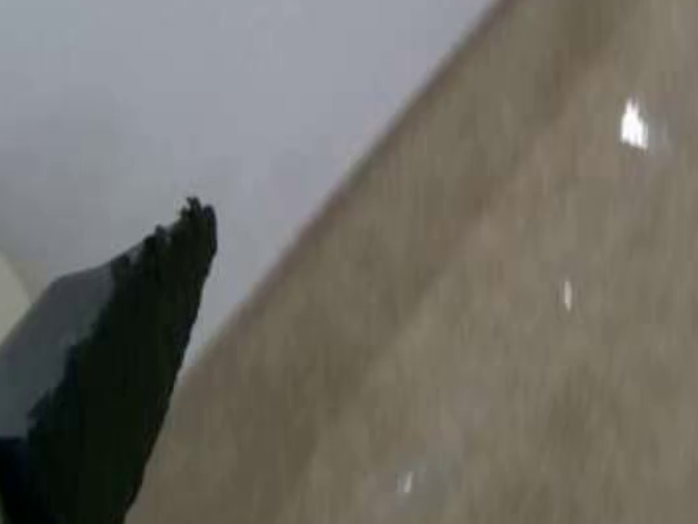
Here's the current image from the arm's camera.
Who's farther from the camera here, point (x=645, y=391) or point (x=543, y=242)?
Point (x=543, y=242).

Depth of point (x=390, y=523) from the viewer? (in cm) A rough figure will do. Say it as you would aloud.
Forty-three centimetres.

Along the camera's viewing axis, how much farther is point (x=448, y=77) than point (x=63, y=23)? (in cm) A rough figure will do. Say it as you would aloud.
Twenty-one centimetres.

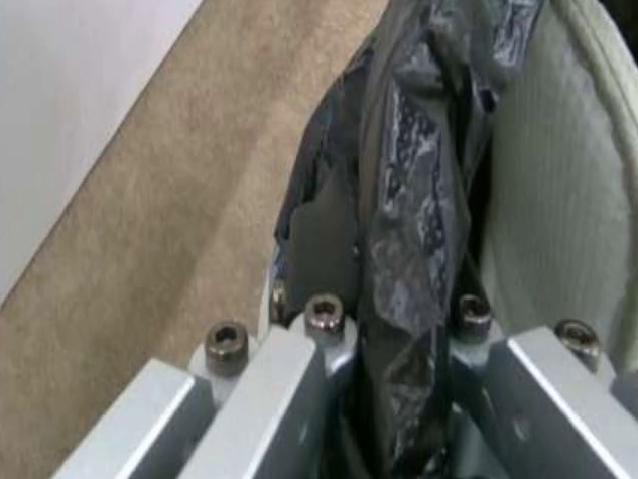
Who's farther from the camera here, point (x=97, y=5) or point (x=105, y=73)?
Point (x=105, y=73).

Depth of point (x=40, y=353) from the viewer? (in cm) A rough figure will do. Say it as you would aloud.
Forty-eight centimetres.

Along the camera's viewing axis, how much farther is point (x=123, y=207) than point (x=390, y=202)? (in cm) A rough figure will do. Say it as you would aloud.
Forty-four centimetres.

